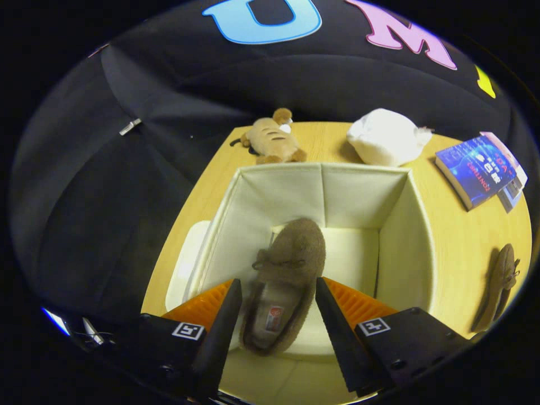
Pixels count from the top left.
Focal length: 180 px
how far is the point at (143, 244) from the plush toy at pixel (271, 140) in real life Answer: It comes to 683mm.
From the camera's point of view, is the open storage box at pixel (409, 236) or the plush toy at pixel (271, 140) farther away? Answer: It would be the plush toy.
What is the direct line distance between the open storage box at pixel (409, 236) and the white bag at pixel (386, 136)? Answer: It comes to 237mm.
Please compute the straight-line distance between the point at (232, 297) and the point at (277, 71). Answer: That's roughly 630mm.
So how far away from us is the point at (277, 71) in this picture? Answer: The point at (277, 71) sits about 428mm away.
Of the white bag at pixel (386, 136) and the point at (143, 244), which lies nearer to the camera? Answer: The nearer one is the white bag at pixel (386, 136).
